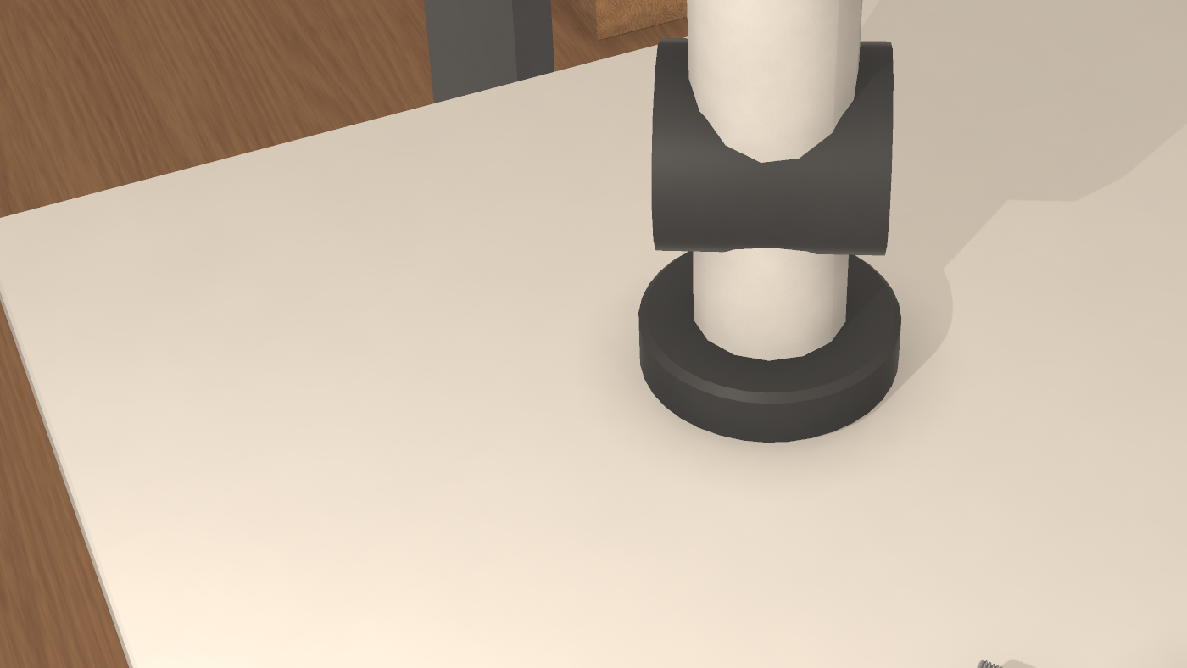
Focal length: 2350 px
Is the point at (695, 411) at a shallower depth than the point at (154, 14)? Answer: Yes
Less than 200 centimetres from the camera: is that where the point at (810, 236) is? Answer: Yes
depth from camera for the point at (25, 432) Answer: Around 243 centimetres
